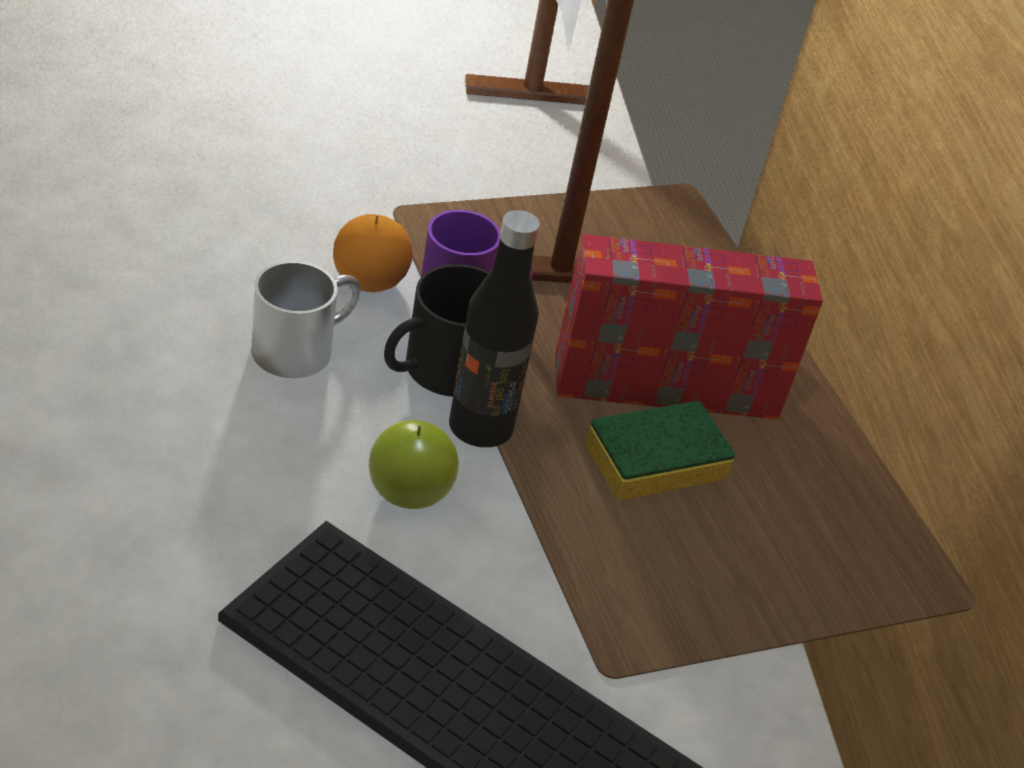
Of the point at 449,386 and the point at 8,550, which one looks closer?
the point at 8,550

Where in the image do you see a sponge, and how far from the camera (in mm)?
(659,449), 1368 mm

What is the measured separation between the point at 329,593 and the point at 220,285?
1.333ft

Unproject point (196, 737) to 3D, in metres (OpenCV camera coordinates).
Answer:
(-0.229, 0.257, 1.121)

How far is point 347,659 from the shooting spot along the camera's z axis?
117.2 centimetres

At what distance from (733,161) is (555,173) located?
1.428 m

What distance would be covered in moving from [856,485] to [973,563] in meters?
0.309

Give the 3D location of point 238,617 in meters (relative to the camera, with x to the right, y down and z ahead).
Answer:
(-0.211, 0.180, 1.189)

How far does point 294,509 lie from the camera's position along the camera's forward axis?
4.258 feet

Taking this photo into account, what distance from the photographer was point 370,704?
1.149 metres

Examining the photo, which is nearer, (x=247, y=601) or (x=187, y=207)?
(x=247, y=601)

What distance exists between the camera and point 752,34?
3.481 m

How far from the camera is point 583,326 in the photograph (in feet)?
4.558

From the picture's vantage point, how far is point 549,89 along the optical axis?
71.85 inches

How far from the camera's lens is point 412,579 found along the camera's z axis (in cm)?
124.3

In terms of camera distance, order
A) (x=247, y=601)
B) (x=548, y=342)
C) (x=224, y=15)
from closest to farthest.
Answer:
(x=247, y=601), (x=548, y=342), (x=224, y=15)

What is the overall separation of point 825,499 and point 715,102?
1.968 m

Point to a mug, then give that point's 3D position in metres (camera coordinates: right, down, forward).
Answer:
[297, 332], at (-0.192, -0.046, 1.378)

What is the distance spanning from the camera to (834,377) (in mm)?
2029
